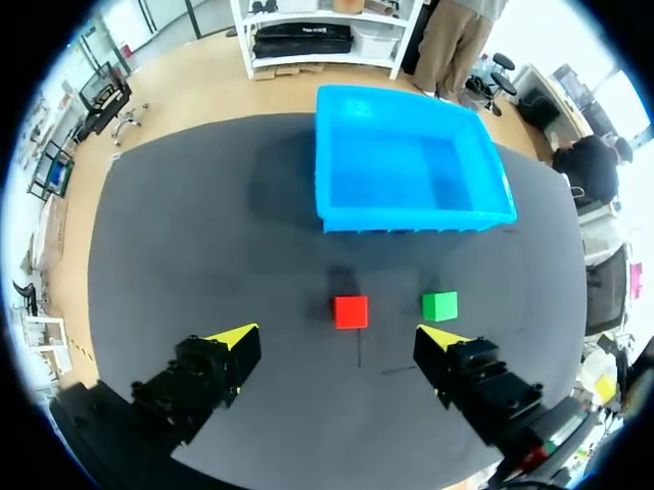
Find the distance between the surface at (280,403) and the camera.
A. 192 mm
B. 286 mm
A.
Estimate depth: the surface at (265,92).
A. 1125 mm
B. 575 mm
A.
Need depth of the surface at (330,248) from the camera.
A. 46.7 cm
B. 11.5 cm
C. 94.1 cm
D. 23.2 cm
D.
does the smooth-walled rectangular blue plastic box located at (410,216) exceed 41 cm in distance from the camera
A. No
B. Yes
A.
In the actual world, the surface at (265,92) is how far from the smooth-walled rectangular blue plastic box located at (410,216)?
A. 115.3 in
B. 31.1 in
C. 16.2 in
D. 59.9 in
D.
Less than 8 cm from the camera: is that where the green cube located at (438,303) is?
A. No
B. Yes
A.
